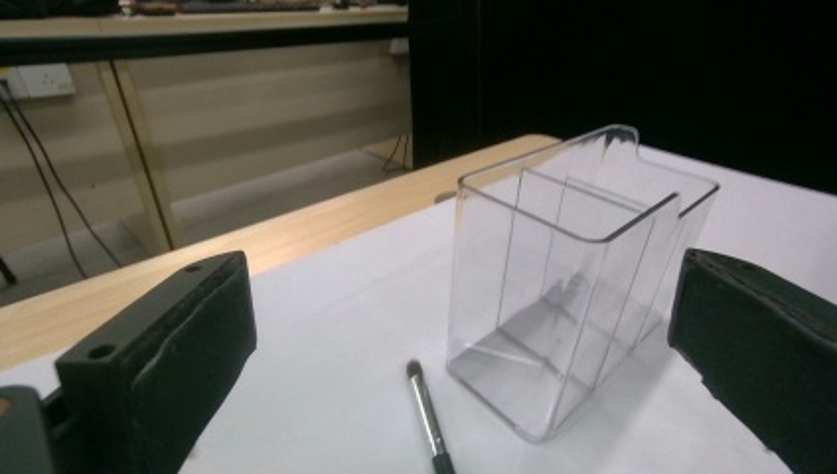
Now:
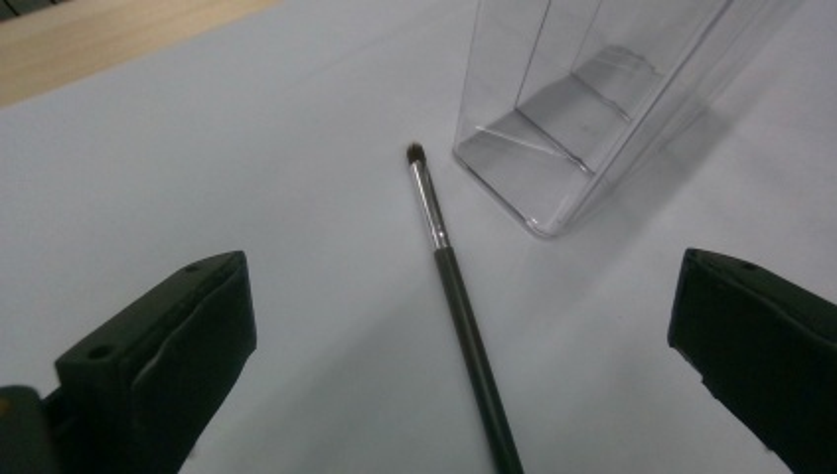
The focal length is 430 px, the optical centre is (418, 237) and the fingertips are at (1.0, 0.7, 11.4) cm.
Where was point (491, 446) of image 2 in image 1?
out of view
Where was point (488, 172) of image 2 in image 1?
[478, 383]
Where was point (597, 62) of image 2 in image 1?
[560, 287]
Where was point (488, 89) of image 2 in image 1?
[471, 313]
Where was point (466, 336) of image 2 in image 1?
out of view
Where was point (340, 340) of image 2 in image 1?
out of view
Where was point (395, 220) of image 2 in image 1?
[396, 429]
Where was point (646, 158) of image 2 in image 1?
[615, 363]
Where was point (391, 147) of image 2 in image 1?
[393, 364]
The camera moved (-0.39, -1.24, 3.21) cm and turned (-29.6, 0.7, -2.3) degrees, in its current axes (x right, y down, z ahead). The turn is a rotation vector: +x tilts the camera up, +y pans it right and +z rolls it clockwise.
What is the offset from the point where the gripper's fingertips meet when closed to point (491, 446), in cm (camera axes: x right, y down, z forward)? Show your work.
Match in image 1: out of view, so can't triangulate
Depth ≈ 12.9 cm
Right of the camera = (x - centre x) · depth / focal length = (491 - 418) · 12.9 / 430 = 2.2 cm
Down from the camera = (y - centre y) · depth / focal length = (446 - 237) · 12.9 / 430 = 6.3 cm
Offset = (right, down, depth) - fingertips = (2.2, 6.3, 12.9) - (1.0, 0.7, 11.4) = (1.2, 5.6, 1.5) cm
If I closed now, would that point be between the fingertips? no
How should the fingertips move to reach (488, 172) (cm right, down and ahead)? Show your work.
Match in image 1: (478, 383)
Lens distortion: small
Without the rotation = (478, 383) rotated by (29.6, -0.7, 2.3) degrees = (469, 157)
Shift in x = 469 - 488 = -19 px
Pixels from centre = 469 - 418 = 51 px
Depth = (focal length · move right - pixels from centre · move ahead) / shift = (430 · (-0.39) - 51 · 3.21) / (-19) = (-167.7 - 163.71) / (-19) = -331.41 / (-19) = 17.4 cm
Right of the camera = (x - centre x) · depth / focal length = (488 - 418) · 17.4 / 430 = 2.8 cm
Down from the camera = (y - centre y) · depth / focal length = (172 - 237) · 17.4 / 430 = -2.6 cm
Offset = (right, down, depth) - fingertips = (2.8, -2.6, 17.4) - (1.0, 0.7, 11.4) = (1.8, -3.3, 6.0) cm
If I closed now, would that point be between the fingertips? no
